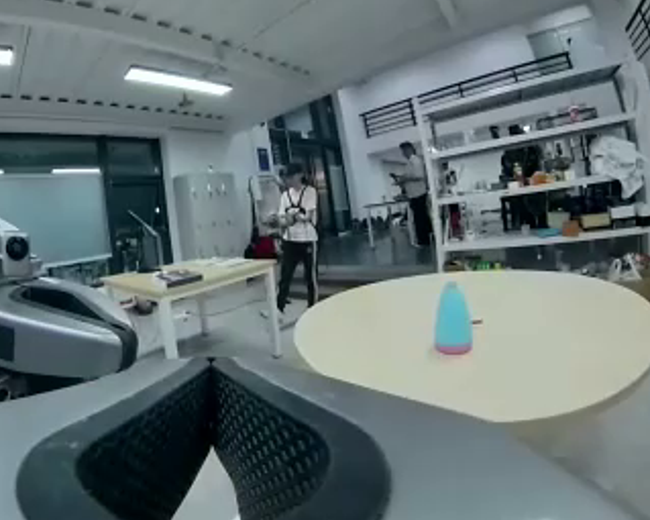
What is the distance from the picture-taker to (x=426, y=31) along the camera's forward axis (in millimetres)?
2919

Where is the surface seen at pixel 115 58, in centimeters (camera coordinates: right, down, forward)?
(-192.0, -195.9, 209.3)

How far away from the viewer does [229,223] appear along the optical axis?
440.4 centimetres

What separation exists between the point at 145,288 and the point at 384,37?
3490 millimetres

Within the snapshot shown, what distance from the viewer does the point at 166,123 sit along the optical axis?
3808 millimetres

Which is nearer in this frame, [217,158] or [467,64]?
[217,158]

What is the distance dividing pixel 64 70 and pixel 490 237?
446.3 centimetres

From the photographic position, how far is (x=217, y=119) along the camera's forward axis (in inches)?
177.86

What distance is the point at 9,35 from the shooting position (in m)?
1.16

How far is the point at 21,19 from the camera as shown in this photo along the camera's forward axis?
97.2 centimetres

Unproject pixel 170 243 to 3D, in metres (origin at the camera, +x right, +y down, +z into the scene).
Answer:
(-2.284, -0.193, 4.240)

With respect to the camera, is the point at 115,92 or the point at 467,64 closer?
the point at 115,92

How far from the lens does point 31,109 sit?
2.23 m

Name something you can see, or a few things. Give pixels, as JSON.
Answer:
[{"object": "bottle", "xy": [451, 317]}, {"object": "table", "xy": [559, 364]}]

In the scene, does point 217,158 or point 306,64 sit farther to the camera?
point 217,158

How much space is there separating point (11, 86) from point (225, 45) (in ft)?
8.04

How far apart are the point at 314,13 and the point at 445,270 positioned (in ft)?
8.48

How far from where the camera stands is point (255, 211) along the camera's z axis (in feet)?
16.96
